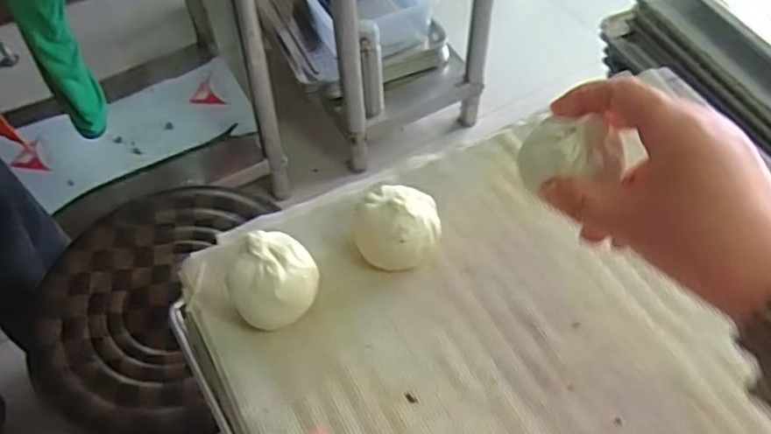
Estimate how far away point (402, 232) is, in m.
0.384
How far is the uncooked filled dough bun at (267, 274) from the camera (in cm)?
38.5
